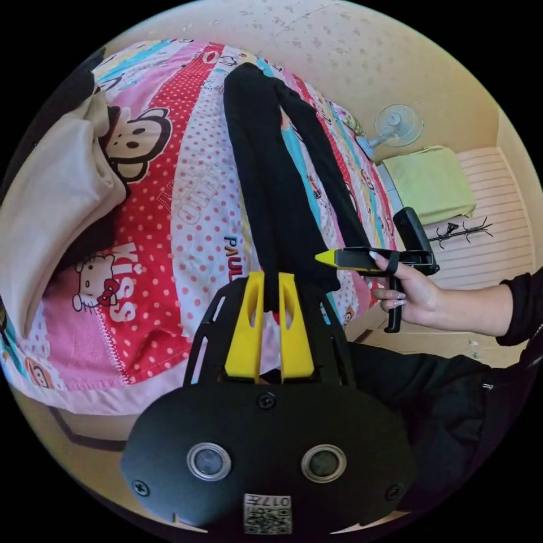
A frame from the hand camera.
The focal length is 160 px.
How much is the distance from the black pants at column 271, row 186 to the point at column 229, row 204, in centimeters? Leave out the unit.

10.2

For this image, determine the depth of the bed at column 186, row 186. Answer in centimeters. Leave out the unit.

22.2

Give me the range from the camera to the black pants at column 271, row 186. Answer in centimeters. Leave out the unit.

30.2

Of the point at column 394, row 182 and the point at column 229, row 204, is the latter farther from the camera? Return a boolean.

False

